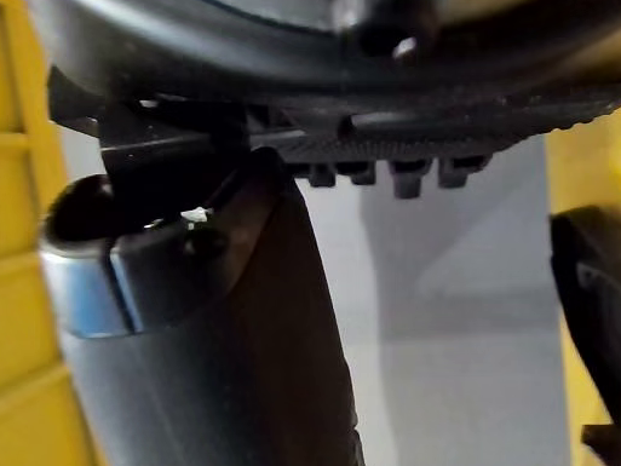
What distance is there between the spot at (517,456) and the spot at (397,381) in cm? Round it. Spell it out. -> seven centimetres
Give the depth of the spot at (588,370) relative to the camera. Answer in cm. Round it. Spell it out. -> eight centimetres
For this image, determine the depth of the spot at (263,81). Answer in cm. Round it. Spell it out. -> six centimetres
From the camera, how far is the spot at (110,165) in cm? Round it. Spell it out. -> seven centimetres
How far is the spot at (263,81) away from the spot at (588,370) in cm? Round it. Spell it out. -> nine centimetres
Taking depth into account, what's the distance between the spot at (494,151) and the spot at (332,459) in cm? Round it. Spell it out. -> eight centimetres
Hey, which is nearer the camera, the spot at (397,381) or the spot at (332,459)? -> the spot at (332,459)
